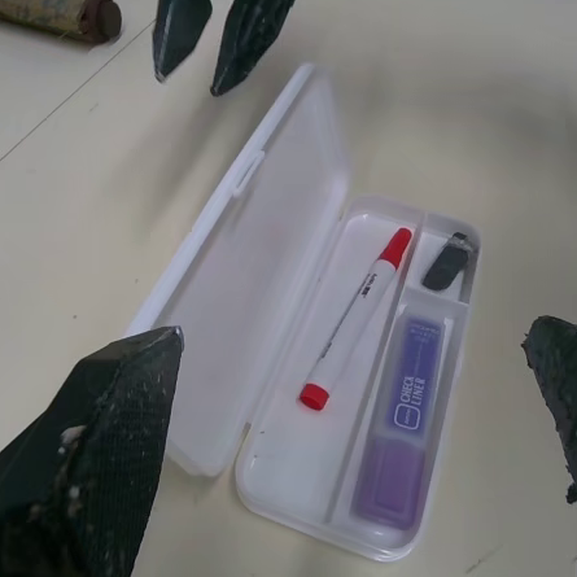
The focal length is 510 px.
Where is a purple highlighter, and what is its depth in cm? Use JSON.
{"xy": [389, 482], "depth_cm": 22.5}
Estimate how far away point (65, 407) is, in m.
0.068
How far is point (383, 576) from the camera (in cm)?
21.3
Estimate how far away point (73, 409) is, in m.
0.068
